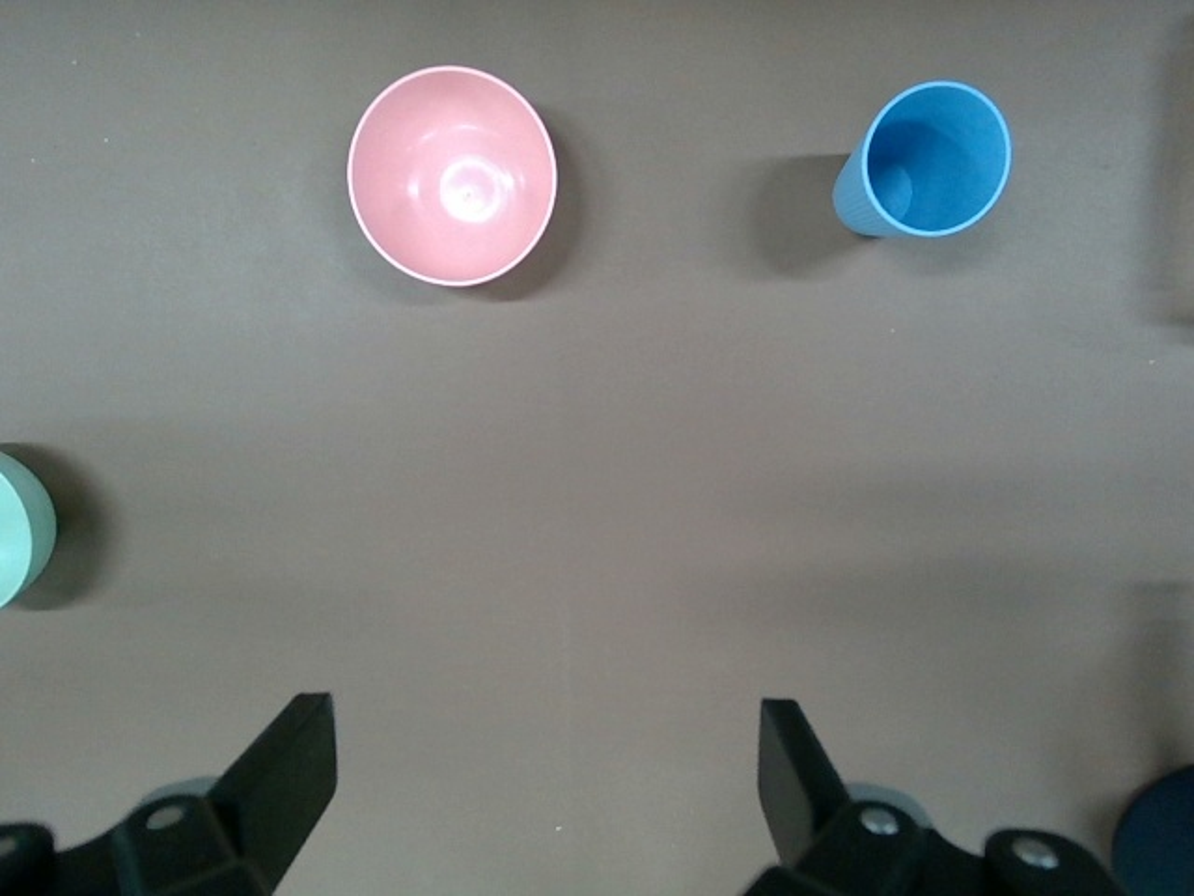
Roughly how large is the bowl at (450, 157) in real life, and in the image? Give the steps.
True size ≈ 13.6 cm
Edges: (375, 99), (528, 252)
Apparent size = sqrt((528 - 375)^2 + (252 - 99)^2) = 216 px
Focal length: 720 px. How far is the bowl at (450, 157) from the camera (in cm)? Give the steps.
Distance = focal length * true size / apparent size = 720 * 13.6 / 216 = 45.3 cm
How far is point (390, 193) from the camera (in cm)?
48.7
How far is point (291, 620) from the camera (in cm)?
56.9
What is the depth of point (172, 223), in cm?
52.4
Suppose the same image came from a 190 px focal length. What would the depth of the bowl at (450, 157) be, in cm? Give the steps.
Distance = focal length * true size / apparent size = 190 * 13.6 / 216 = 12.0 cm
